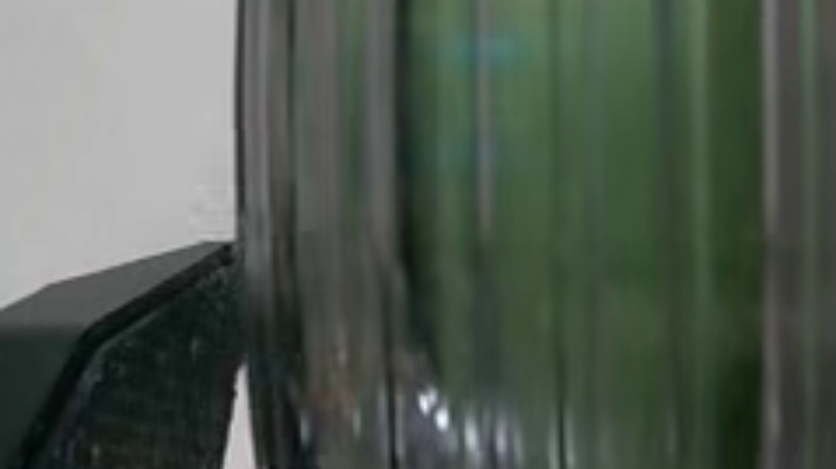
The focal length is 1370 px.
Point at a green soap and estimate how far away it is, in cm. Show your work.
Position in the image: (585, 239)
Edges: (404, 147), (760, 147)
Size in pixels = 760 - 404 = 356 px
Physical size ≈ 2.1 cm
Distance from the camera = focal length · physical size / size in pixels = 1370 · 2.1 / 356 = 8.1 cm
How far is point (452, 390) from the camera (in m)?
0.080
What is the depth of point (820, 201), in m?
0.075
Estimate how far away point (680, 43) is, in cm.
7.4
